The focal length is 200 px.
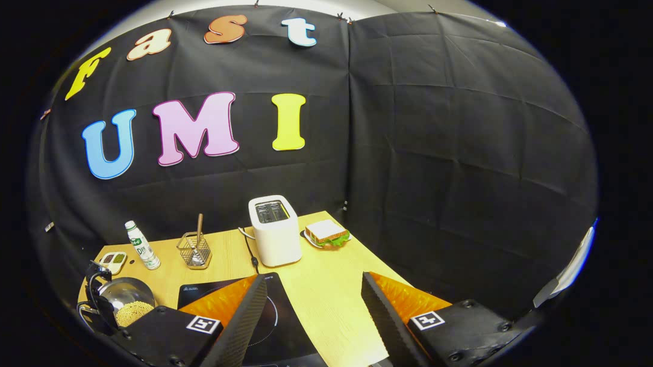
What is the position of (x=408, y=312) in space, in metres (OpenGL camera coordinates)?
(0.046, -0.077, -0.074)

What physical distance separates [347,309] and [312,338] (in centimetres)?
11.1

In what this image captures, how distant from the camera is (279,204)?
0.576m

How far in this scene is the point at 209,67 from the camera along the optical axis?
580mm

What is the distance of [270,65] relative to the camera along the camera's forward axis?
0.726 meters

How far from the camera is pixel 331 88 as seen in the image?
918mm

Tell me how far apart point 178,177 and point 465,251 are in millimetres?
1285

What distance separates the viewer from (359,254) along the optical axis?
538 millimetres

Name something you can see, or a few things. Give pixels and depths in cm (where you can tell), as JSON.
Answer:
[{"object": "cooktop", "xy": [280, 337], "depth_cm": 22.9}, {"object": "pot", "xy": [123, 299]}, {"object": "sandwich", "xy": [326, 233], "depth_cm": 57.5}]

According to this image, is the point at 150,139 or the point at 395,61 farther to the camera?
the point at 395,61

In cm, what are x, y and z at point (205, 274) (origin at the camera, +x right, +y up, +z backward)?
(-35.7, -30.7, -42.9)

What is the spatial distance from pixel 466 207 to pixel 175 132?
1.239 meters

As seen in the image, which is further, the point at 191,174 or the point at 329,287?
the point at 191,174

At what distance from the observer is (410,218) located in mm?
837

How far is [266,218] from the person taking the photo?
484 mm

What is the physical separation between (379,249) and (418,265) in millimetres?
252

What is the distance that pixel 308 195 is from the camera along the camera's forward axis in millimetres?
999

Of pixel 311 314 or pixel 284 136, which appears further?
pixel 284 136
